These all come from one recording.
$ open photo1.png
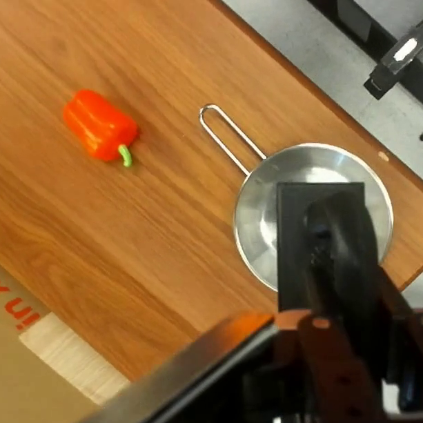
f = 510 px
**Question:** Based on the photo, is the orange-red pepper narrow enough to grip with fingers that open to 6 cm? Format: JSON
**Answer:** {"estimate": true}

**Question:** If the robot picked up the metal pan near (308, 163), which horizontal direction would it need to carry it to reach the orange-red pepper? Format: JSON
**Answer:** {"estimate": "left"}

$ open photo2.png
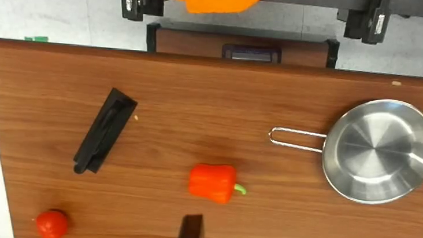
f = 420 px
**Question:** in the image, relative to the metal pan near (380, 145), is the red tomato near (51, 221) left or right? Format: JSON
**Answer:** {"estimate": "left"}

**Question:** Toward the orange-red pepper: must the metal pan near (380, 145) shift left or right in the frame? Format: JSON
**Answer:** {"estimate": "left"}

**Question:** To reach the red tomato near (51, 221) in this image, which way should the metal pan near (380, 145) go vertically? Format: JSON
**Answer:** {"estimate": "down"}

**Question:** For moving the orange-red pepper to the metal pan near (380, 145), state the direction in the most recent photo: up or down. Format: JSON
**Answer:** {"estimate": "up"}

